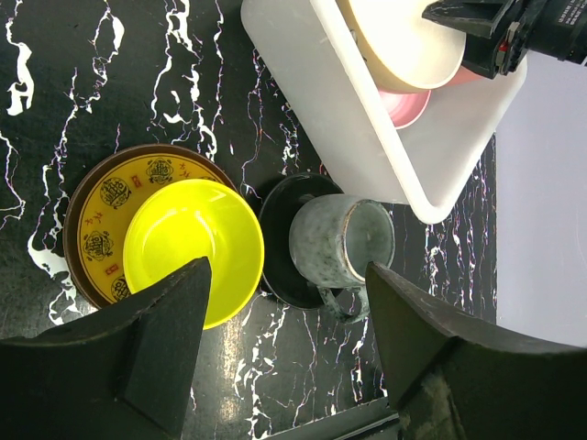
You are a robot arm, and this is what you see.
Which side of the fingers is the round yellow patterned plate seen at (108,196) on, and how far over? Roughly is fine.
Roughly 14 cm to the left.
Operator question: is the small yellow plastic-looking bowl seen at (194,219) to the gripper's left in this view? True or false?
True.
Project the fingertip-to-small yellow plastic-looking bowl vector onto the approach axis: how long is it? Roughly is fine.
Roughly 12 cm ahead of the tips.
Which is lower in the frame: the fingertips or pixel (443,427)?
In the frame, pixel (443,427) appears lower than the fingertips.
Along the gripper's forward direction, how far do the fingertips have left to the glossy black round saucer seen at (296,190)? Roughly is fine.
19 cm in the pointing direction.
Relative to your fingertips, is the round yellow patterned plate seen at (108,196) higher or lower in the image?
In the image, the round yellow patterned plate seen at (108,196) appears higher than the fingertips.
